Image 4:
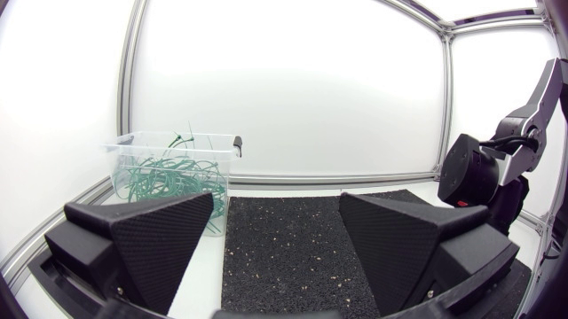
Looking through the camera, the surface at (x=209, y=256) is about 29.0 cm away.
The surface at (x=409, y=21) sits 62.1 cm from the camera.
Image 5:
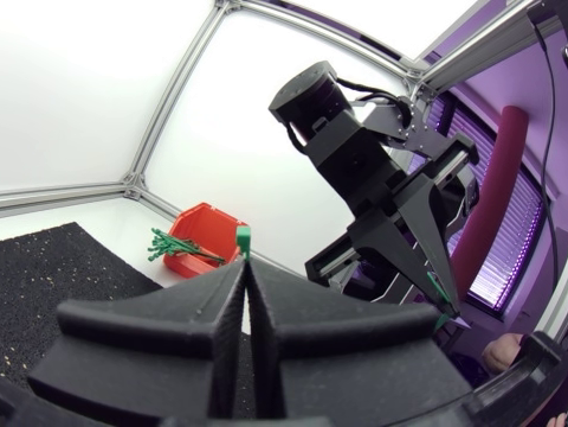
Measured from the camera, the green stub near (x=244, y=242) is 10.8 cm away.
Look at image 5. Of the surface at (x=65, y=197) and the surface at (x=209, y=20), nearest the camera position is the surface at (x=65, y=197).
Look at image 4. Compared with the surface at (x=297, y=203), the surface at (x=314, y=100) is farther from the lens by 13.1 cm.
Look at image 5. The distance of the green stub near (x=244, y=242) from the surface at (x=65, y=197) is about 60.8 cm.
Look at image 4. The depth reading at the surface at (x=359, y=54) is 62.1 cm.
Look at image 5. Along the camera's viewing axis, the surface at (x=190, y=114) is 77.7 cm out.
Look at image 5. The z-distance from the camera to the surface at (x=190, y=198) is 82.0 cm.
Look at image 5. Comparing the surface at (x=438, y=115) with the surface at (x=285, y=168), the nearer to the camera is the surface at (x=285, y=168).
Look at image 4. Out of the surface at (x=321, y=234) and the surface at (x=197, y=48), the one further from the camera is the surface at (x=197, y=48).
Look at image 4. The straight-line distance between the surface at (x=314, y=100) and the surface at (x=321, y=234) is 41.7 cm.
